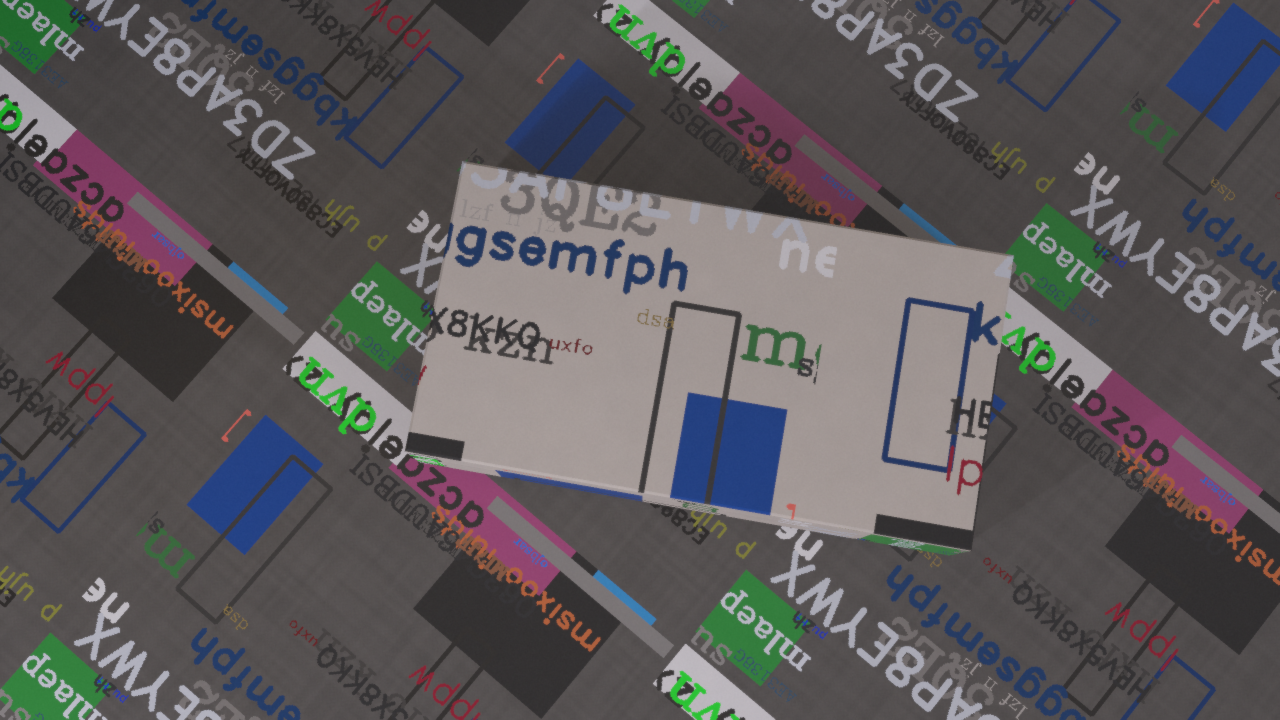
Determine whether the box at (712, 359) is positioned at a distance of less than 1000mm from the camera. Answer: yes
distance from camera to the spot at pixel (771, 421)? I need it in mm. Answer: 497mm
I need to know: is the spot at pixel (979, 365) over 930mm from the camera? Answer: no
